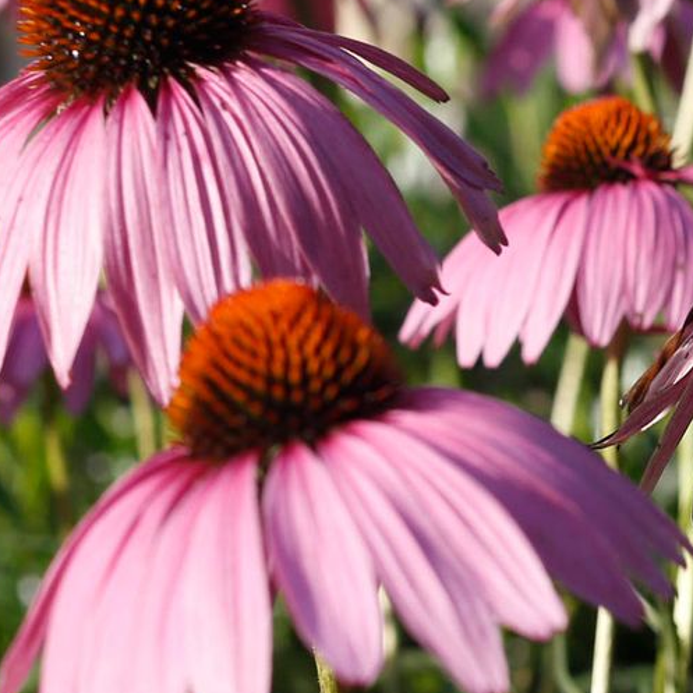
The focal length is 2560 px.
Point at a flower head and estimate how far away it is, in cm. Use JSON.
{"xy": [314, 537], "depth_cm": 30.0}
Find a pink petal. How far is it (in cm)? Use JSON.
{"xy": [138, 246], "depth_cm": 34.8}
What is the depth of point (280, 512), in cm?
30.4
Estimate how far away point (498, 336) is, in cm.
40.9
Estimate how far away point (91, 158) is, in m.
0.358
